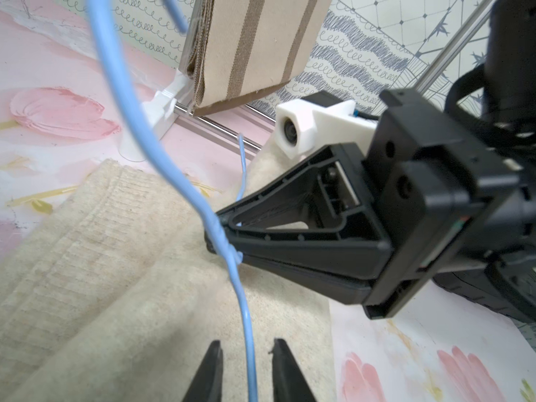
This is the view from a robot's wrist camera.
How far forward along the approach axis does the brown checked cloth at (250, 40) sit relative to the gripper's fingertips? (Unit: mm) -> 335 millimetres.
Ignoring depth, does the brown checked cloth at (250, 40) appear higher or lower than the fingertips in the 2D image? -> Higher.
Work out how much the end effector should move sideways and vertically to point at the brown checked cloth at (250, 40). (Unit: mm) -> Right by 5 millimetres, up by 135 millimetres.
